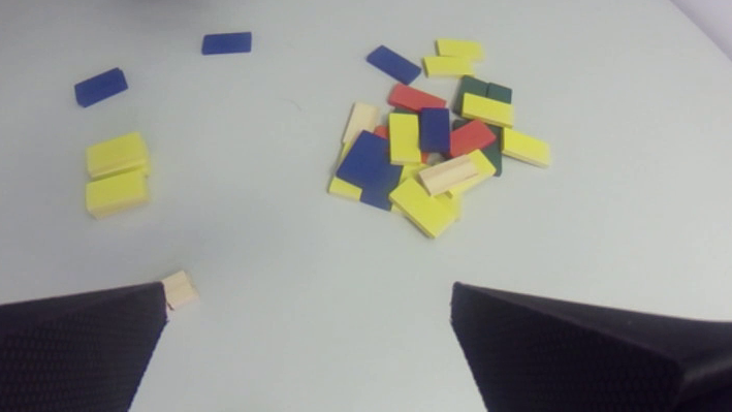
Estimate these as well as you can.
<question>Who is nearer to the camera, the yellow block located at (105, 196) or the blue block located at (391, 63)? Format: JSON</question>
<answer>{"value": "yellow block"}</answer>
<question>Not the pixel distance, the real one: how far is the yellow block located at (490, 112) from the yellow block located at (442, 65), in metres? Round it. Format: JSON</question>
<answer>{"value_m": 0.06}</answer>
